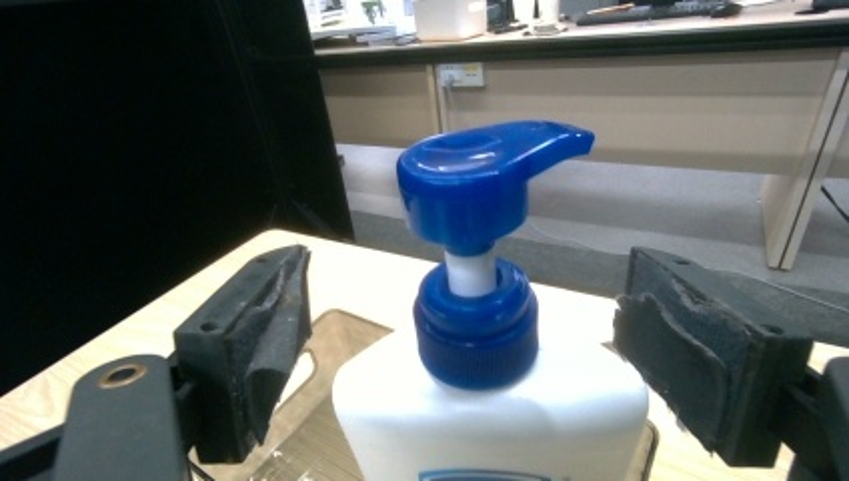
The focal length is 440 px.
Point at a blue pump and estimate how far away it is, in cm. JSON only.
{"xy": [467, 169], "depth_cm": 9.5}
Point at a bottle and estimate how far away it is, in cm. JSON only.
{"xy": [479, 401], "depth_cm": 12.3}
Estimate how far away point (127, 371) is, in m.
0.063
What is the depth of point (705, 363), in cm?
7.5
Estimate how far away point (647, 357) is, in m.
0.091
